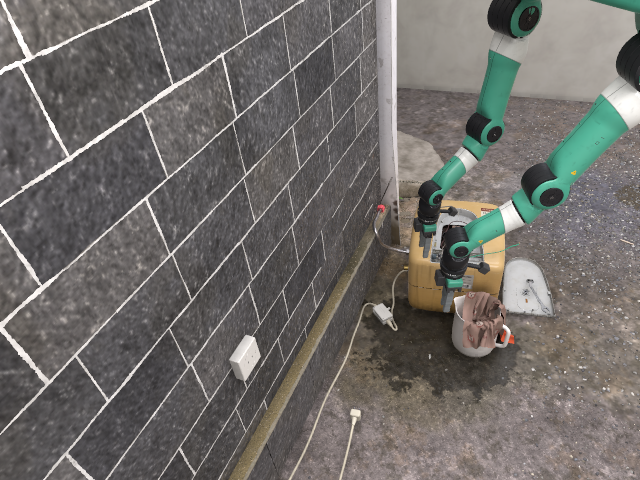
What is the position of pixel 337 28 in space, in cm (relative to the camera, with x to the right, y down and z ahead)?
(5.1, -62.2, 139.7)

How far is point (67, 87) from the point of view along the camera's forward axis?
25.44 inches

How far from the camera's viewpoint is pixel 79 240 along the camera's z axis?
71.2cm

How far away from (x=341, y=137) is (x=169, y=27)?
2.824 feet

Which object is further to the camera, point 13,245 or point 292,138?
point 292,138

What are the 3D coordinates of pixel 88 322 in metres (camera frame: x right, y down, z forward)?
(-0.370, 0.132, 0.758)

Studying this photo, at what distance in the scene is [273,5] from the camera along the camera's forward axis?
41.95 inches

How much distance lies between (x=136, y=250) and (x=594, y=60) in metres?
3.250

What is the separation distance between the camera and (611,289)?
6.481 feet

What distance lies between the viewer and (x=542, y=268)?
6.911 ft

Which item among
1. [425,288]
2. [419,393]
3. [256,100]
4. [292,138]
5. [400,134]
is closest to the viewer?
[256,100]

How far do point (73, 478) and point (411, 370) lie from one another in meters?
1.251

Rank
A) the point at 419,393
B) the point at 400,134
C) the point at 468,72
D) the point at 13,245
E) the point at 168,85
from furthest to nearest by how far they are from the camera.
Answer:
the point at 468,72 → the point at 400,134 → the point at 419,393 → the point at 168,85 → the point at 13,245

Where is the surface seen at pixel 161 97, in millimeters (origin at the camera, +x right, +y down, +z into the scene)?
(-269, -242, 807)

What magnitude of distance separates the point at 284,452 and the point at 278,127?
1.034m

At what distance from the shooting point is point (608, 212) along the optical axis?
7.681 feet

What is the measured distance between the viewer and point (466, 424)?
160.6cm

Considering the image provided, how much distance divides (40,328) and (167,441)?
46.1cm

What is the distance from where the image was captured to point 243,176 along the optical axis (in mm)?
1089

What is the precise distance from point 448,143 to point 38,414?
8.972ft

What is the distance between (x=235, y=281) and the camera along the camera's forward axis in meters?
1.147

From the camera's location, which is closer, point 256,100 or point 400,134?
point 256,100

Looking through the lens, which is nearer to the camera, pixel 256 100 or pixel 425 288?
pixel 256 100
